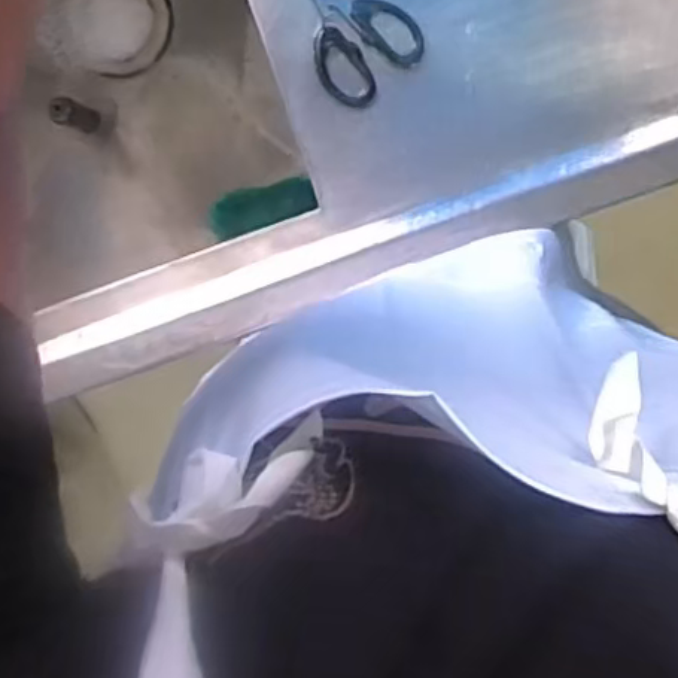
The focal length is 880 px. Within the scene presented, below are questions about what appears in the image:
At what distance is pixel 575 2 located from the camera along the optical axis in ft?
1.758

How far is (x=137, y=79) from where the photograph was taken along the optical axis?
3.009 feet

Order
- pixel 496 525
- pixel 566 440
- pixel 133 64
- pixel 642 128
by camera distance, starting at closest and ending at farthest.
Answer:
pixel 496 525
pixel 566 440
pixel 642 128
pixel 133 64

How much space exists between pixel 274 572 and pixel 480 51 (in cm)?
40.8

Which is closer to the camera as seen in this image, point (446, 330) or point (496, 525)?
point (496, 525)

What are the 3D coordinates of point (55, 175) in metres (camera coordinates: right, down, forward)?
(-0.307, -0.178, 0.924)

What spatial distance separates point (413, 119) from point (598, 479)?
0.338 m

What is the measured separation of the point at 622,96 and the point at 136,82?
1.847 feet

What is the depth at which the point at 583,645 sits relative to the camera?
0.220m

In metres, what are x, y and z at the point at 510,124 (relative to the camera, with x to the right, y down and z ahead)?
(0.110, -0.138, 0.552)

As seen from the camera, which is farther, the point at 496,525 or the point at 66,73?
the point at 66,73

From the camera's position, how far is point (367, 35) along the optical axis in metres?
0.539

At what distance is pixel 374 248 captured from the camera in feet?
1.815

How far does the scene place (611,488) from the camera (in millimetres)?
265

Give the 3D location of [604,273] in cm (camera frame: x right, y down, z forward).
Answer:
(38.9, -10.1, 131.1)

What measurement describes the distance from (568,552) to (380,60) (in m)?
0.381

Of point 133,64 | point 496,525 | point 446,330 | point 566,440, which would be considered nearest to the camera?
point 496,525

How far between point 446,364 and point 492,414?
3.3 centimetres

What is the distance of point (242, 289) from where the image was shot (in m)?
0.558

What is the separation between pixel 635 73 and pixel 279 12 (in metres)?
0.227

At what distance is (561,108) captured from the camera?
1.795 ft

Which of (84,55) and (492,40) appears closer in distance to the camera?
(492,40)

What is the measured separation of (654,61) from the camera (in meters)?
0.532
